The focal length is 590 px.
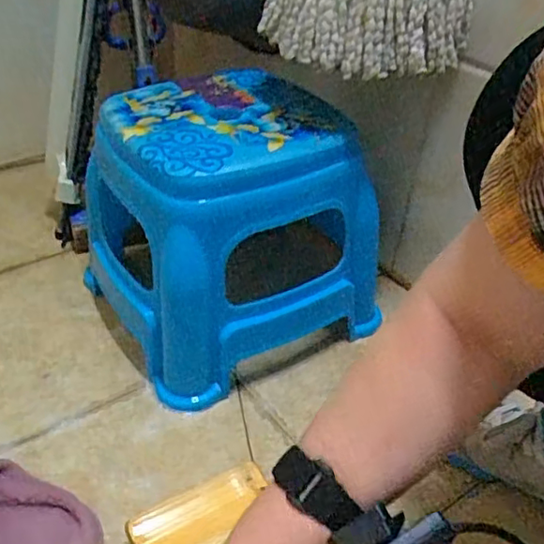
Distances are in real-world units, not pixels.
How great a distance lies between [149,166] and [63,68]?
691mm

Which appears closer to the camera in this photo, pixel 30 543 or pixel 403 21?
pixel 30 543

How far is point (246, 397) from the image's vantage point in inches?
25.54

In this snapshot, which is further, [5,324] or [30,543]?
[5,324]

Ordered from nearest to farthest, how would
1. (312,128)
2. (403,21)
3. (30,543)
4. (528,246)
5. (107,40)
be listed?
(528,246), (30,543), (403,21), (312,128), (107,40)

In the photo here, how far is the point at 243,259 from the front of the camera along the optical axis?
577 mm

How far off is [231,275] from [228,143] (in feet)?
0.418

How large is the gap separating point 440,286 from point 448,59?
0.334 metres

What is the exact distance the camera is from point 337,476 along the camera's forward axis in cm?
31.7

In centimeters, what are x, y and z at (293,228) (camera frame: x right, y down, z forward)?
(2.1, -4.3, 58.8)

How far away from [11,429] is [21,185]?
0.522 metres

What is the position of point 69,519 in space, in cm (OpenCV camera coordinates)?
(-17.4, 21.3, 48.7)

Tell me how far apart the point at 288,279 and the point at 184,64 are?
477 millimetres

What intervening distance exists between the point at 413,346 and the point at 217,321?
318 millimetres

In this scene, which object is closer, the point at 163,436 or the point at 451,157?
the point at 163,436

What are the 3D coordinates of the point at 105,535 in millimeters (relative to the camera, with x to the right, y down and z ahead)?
(-149, 235, 507)

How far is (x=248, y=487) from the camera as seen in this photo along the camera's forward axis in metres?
0.517

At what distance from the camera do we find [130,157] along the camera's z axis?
0.549m

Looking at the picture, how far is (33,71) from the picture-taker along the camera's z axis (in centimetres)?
109.5

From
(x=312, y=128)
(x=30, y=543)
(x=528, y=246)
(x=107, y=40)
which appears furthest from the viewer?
(x=107, y=40)

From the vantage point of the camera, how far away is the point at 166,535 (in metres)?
0.483

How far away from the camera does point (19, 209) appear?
0.927 meters

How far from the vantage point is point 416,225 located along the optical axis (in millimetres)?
777
